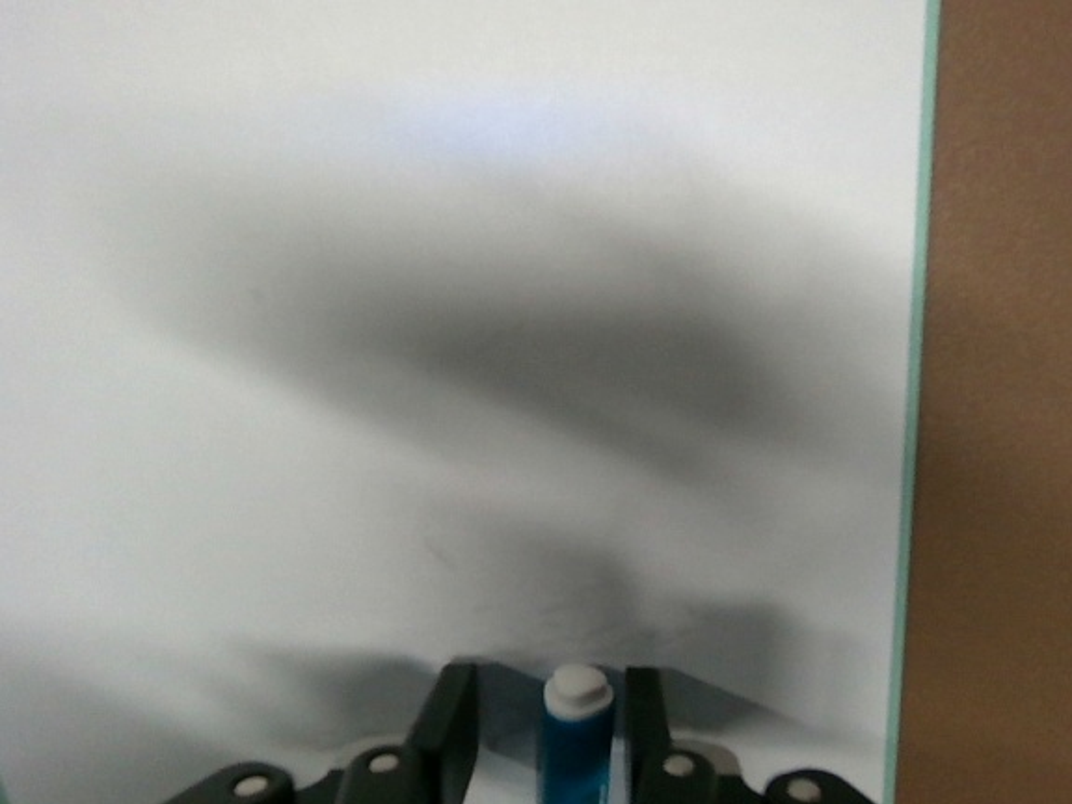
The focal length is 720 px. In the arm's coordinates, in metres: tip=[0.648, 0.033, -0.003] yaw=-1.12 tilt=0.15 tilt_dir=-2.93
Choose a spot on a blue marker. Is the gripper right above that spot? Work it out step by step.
Blue marker: pixel (572, 782)
Spot straight below the gripper: (552, 711)
Gap right in the picture: about 0.005 m
Gap up in the picture: about -0.006 m
Picture right, in the arm's axes = (cos(yaw), sin(yaw)) = (cos(-1.12), sin(-1.12)) = (0.436, -0.900)
Picture up, in the arm's axes = (-sin(yaw), cos(yaw)) = (0.900, 0.436)
Move = gap right * picture right + gap up * picture up = 0.005 * (0.436, -0.900) + (-0.006) * (0.900, 0.436) = (-0.003, -0.007) m
New position = tip + move = (0.648, 0.033) + (-0.003, -0.007) = (0.645, 0.026) m
Length of the move = sqrt((-0.003)^2 + (-0.007)^2) = 0.008 m
Lined up (within 0.02 m)? 0.008 < 0.02, so yes
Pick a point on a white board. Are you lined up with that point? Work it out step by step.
White board: pixel (468, 280)
Spot straight below the gripper: (552, 711)
Gap right in the picture: about -0.014 m
Gap up in the picture: about 0.096 m
Picture right, in the arm's axes = (cos(yaw), sin(yaw)) = (cos(-1.12), sin(-1.12)) = (0.436, -0.900)
Picture up, in the arm's axes = (-sin(yaw), cos(yaw)) = (0.900, 0.436)
Move = gap right * picture right + gap up * picture up = -0.014 * (0.436, -0.900) + 0.096 * (0.900, 0.436) = (0.080, 0.054) m
New position = tip + move = (0.648, 0.033) + (0.080, 0.054) = (0.728, 0.087) m
Length of the move = sqrt(0.080^2 + 0.054^2) = 0.097 m
Lined up (within 0.02 m)? 0.097 >= 0.02, so no
